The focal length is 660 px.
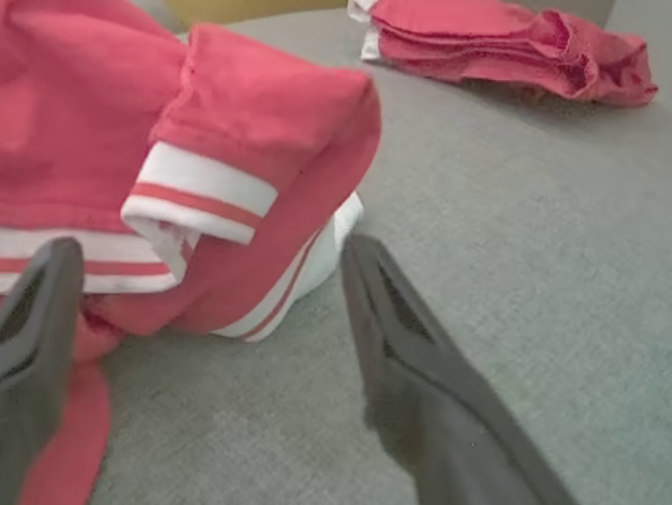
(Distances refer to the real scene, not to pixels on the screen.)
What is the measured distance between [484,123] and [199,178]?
279 mm

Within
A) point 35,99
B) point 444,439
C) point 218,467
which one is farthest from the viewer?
point 218,467

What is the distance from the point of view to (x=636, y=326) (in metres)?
0.268

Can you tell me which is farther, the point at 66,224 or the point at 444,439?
the point at 66,224

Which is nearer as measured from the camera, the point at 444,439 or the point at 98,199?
the point at 444,439

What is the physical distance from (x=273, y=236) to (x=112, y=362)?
6.1 centimetres

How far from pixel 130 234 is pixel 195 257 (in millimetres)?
17

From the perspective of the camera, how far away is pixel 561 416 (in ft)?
0.722

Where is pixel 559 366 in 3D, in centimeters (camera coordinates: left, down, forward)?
(-7.2, 3.7, 23.7)

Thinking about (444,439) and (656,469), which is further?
(656,469)

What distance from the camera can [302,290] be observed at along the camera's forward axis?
0.223m

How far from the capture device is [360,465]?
183mm

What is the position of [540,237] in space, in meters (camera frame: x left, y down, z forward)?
(-0.084, -0.007, 0.300)

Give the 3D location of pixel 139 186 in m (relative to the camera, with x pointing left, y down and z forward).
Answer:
(0.041, -0.014, 0.135)

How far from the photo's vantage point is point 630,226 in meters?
0.328

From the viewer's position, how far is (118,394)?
0.581 feet

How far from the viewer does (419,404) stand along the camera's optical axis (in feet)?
0.269

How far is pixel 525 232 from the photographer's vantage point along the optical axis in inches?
11.83

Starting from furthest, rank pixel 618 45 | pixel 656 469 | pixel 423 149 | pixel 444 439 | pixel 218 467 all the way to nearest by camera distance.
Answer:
pixel 618 45
pixel 423 149
pixel 656 469
pixel 218 467
pixel 444 439

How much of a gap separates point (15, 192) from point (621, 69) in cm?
40.1

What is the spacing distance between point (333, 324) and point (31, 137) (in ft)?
0.383

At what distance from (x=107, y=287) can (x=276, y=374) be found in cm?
6.6

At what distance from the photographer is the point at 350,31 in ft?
1.699
